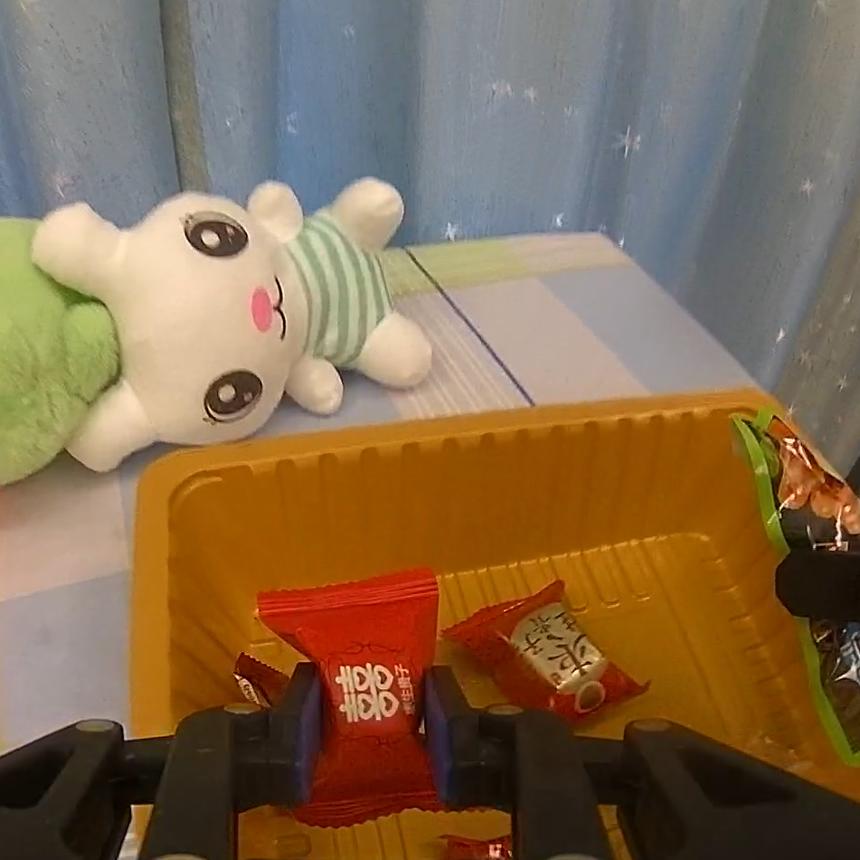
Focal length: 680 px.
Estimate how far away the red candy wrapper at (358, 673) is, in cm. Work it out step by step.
Actual size ≈ 5.7 cm
Edge pixels: (344, 582), (380, 817)
Size in the image = √((380 − 344)² + (817 − 582)²) = 238 px
Depth = focal length × actual size ÷ size in the image = 680 × 5.7 ÷ 238 = 16.3 cm
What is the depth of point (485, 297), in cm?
43.4
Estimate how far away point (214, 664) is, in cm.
22.4
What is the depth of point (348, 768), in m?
0.14
